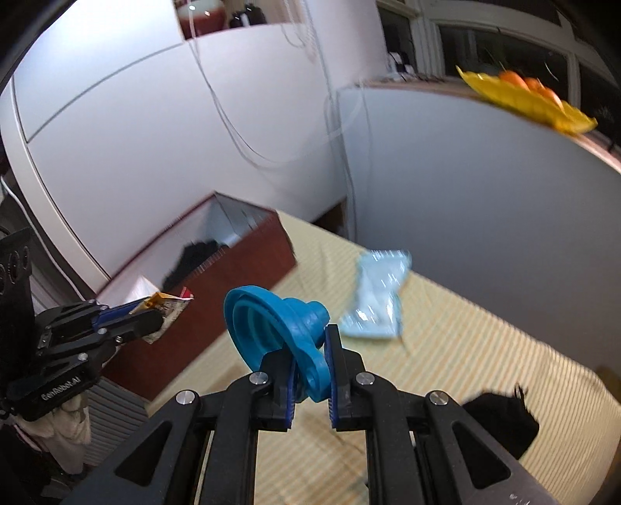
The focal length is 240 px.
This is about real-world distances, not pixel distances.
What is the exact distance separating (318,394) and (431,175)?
1.665ft

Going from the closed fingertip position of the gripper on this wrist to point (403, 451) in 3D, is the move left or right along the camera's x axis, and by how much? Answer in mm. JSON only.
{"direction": "right", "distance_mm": 22}

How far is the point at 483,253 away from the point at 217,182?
0.582 m

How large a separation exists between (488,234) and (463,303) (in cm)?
28.3

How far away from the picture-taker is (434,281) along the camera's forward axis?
0.626 meters

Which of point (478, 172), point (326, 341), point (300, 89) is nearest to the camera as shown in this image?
point (326, 341)

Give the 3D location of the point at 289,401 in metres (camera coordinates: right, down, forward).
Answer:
(-0.007, 0.042, 0.070)

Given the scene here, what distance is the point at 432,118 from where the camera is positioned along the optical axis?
1.164 feet

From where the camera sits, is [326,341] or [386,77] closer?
[326,341]

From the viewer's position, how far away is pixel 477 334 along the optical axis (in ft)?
0.706

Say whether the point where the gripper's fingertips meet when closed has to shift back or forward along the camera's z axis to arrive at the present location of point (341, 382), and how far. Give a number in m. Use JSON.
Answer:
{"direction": "back", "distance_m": 0.055}

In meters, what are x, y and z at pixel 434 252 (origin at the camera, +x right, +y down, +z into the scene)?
(0.315, -0.047, 0.568)

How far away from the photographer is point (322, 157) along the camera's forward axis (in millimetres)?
548

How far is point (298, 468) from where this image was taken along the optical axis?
0.168 meters

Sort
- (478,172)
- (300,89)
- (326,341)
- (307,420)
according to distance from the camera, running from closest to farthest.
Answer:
(326,341) → (307,420) → (478,172) → (300,89)

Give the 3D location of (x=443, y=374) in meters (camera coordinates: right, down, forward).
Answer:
(0.131, 0.104, 0.200)

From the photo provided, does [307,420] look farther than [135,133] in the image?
No

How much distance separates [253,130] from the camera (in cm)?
40.0

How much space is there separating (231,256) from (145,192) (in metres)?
0.223

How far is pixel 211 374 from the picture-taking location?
0.846ft

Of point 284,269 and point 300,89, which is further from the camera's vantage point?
point 300,89

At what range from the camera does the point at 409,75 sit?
521 mm

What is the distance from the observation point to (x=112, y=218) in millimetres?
288

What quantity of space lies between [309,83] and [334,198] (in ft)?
1.060

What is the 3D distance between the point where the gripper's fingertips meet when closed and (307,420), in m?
0.132

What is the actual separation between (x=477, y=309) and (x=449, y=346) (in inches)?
2.47

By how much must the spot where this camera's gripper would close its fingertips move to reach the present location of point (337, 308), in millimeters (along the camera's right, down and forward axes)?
(29, 10, 159)
